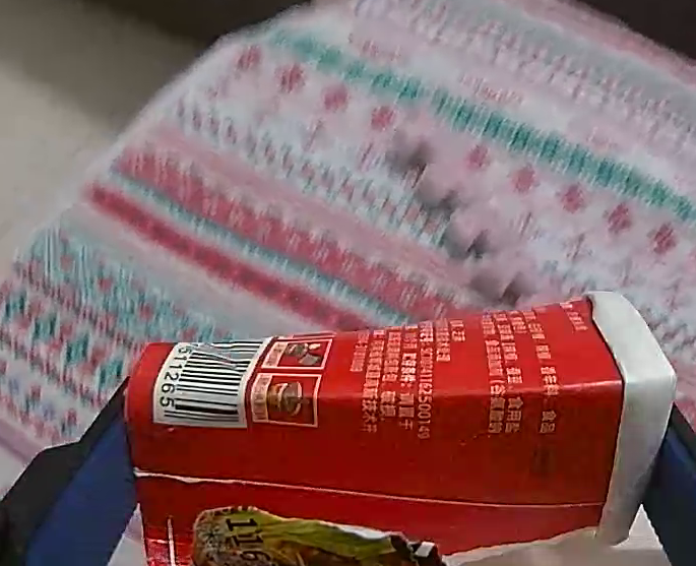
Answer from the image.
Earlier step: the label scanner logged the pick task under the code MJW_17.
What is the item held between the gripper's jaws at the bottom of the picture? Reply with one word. Container
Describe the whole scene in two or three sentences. A gripper with dark blue and black jaws holds a red package with a white end, a barcode and Chinese printing on its side. Behind it lies a pale cloth with pink, red and teal patterned bands. Part of a plain, light surface shows at the left.
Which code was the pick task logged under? MJW_17
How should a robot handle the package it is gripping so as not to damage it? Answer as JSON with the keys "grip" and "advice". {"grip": "gentle but firm", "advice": "Hold it by its sides without squeezing hard, and move it slowly so the packaging is not crushed."}
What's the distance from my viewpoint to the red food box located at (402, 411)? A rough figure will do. 9 cm
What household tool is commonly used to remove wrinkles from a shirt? A clothes iron
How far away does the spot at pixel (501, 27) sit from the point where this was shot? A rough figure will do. 40 cm
